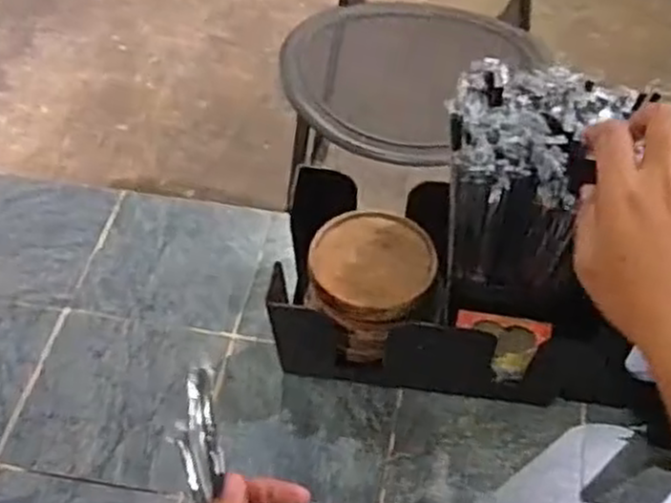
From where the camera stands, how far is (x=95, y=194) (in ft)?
2.534

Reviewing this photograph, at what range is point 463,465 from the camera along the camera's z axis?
1.857 feet

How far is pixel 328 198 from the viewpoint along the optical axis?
24.40 inches

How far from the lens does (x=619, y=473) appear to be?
563mm

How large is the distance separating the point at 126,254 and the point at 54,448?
20.0 cm

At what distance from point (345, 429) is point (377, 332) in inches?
3.22

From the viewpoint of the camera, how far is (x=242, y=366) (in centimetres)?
63.1

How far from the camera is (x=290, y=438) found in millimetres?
584

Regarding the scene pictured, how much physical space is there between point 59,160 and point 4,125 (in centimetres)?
34.5

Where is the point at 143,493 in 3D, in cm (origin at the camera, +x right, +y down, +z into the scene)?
(-14.5, 18.7, 56.2)

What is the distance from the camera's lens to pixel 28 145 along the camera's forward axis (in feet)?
7.741

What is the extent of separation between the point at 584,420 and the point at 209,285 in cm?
34.7

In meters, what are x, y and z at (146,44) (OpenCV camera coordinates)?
(-0.635, -0.681, 2.718)

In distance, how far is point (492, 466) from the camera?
1.856 feet

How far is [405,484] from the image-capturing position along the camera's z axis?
1.827 feet

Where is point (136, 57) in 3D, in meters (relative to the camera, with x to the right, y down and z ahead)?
(-0.660, -0.629, 2.685)
